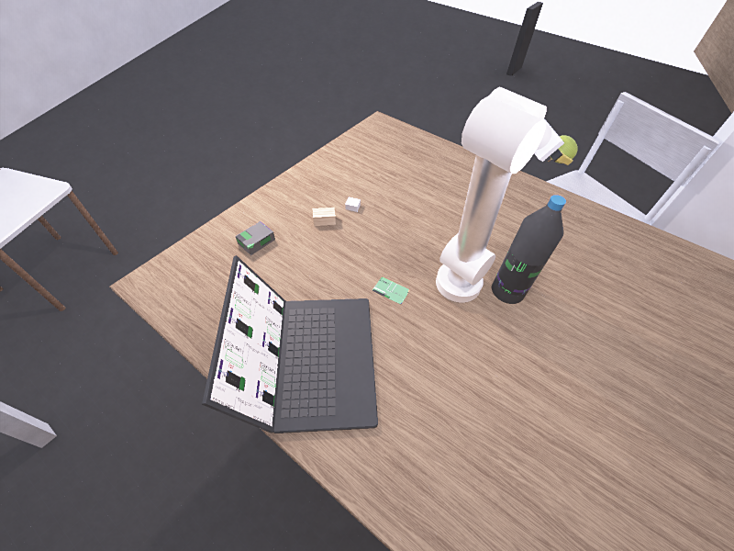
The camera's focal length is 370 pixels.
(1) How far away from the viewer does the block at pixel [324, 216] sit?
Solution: 110.0 centimeters
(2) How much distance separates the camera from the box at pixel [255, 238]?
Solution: 104.0 centimeters
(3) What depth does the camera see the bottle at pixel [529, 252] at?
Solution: 81.7 centimeters
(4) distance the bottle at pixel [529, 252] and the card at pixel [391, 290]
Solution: 34.9 centimeters
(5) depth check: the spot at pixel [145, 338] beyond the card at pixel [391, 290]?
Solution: Yes
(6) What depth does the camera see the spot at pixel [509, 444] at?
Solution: 75.2 centimeters
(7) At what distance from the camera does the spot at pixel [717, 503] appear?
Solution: 69.7 centimeters
